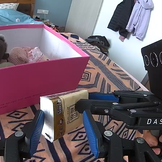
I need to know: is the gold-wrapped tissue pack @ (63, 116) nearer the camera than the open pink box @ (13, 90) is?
yes
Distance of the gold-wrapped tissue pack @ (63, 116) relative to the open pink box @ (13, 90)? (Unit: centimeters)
10.1 centimeters
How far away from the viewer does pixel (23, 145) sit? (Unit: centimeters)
6.3 centimeters
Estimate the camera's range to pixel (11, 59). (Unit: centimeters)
23.2 centimeters
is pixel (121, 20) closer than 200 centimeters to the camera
yes
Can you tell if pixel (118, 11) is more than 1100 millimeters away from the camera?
yes
